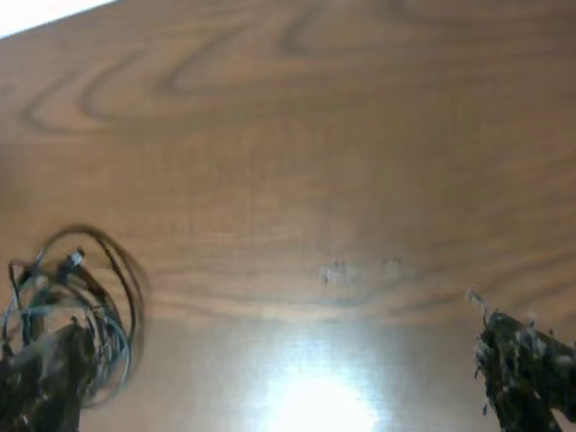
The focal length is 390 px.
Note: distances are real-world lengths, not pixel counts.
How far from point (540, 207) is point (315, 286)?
19.3 cm

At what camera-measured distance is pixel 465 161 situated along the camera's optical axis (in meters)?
0.32

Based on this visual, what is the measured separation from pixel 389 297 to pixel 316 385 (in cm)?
10.8

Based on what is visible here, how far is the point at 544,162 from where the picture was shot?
0.30 m

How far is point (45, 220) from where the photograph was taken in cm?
45.1

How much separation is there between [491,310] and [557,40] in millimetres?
215

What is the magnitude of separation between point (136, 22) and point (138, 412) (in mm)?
423

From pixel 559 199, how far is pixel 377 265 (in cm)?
14.7

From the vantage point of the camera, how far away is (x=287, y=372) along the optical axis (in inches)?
14.47

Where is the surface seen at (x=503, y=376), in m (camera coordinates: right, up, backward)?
(0.047, -0.035, -0.087)

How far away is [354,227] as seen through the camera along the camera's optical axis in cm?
34.7

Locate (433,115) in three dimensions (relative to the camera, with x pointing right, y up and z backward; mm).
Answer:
(121, 83, -327)

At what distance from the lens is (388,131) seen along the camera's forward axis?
338 mm

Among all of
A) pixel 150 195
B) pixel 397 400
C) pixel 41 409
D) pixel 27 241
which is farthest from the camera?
pixel 27 241

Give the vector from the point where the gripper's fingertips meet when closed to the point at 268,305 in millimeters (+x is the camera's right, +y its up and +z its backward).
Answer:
(-16, -51, -277)

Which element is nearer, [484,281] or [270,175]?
[484,281]

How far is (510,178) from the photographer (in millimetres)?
312

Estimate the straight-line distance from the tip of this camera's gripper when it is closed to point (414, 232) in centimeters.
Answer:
26.3

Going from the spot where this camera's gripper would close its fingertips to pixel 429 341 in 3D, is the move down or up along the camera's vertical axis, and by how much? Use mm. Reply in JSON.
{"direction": "down", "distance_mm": 71}

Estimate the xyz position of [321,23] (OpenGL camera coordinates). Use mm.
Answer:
(30, 175, -352)

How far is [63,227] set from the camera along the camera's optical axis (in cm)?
44.3

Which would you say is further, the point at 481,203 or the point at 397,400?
the point at 397,400

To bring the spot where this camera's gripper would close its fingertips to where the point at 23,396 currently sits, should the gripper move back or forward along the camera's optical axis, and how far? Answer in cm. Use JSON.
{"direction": "back", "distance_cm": 2.5}

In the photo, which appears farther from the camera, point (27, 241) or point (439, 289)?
point (27, 241)

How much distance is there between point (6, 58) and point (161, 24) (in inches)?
8.85

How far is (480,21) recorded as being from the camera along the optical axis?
1.035 ft

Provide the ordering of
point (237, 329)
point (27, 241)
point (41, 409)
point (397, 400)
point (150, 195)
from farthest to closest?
point (27, 241), point (150, 195), point (237, 329), point (397, 400), point (41, 409)
